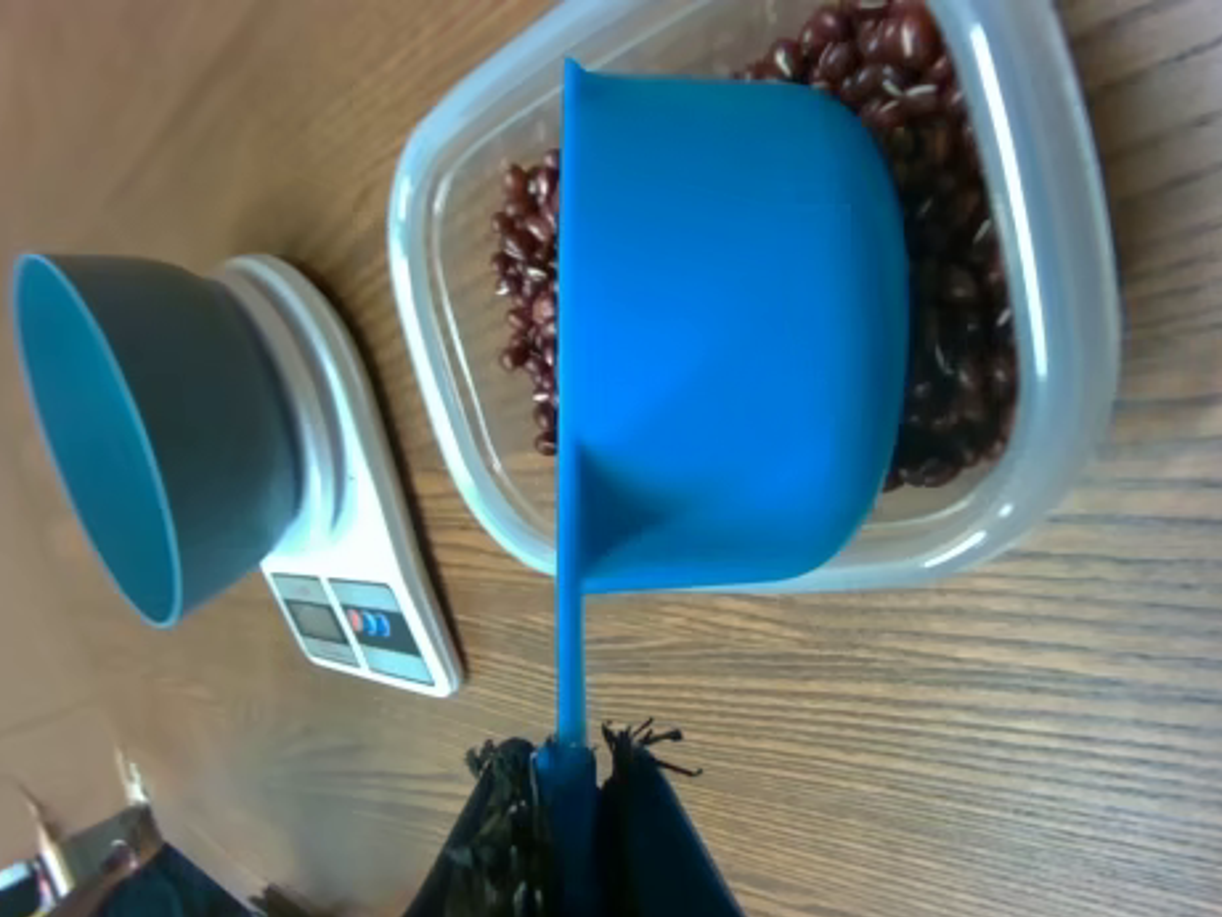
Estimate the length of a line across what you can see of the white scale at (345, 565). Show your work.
Real size ≈ 21.6 cm
Edges: (246, 258), (381, 682)
Size in the image = √((381 − 246)² + (682 − 258)²) = 445 px
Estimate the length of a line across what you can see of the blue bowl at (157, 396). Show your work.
Real size ≈ 13.7 cm
Edges: (98, 259), (233, 582)
Size in the image = √((233 − 98)² + (582 − 259)²) = 350 px
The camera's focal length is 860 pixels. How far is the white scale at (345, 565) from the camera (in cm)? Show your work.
Distance from the camera = focal length × real size / size in the image = 860 × 21.6 / 445 = 41.7 cm
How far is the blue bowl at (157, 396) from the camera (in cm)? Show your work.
Distance from the camera = focal length × real size / size in the image = 860 × 13.7 / 350 = 33.7 cm
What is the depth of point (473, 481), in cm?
22.6
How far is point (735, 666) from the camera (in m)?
0.281
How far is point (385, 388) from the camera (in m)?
0.383
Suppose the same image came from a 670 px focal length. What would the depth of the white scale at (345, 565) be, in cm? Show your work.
Distance from the camera = focal length × real size / size in the image = 670 × 21.6 / 445 = 32.5 cm
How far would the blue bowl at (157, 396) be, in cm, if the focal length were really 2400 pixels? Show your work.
Distance from the camera = focal length × real size / size in the image = 2400 × 13.7 / 350 = 93.9 cm
